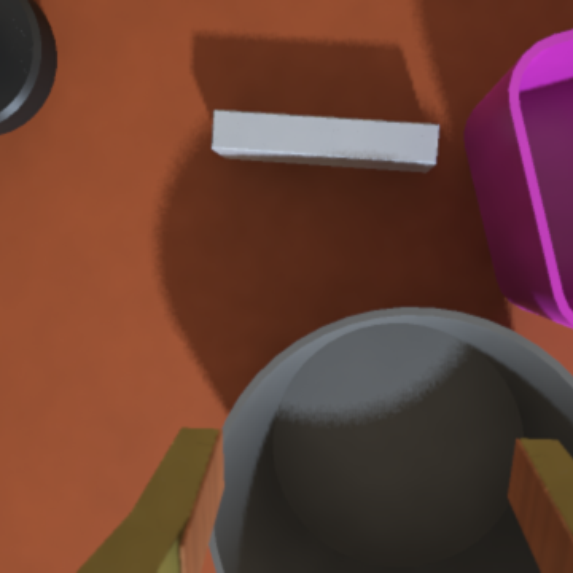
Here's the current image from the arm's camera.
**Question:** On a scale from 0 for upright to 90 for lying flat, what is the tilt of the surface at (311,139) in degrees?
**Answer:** 90 deg

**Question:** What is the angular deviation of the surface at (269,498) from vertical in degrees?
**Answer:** 11 deg

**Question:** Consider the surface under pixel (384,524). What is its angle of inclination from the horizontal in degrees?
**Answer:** 0 deg

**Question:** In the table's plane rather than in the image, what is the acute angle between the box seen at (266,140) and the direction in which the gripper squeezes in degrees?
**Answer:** 3 deg

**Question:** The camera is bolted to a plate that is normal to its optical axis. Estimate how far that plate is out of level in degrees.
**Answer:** 8 deg

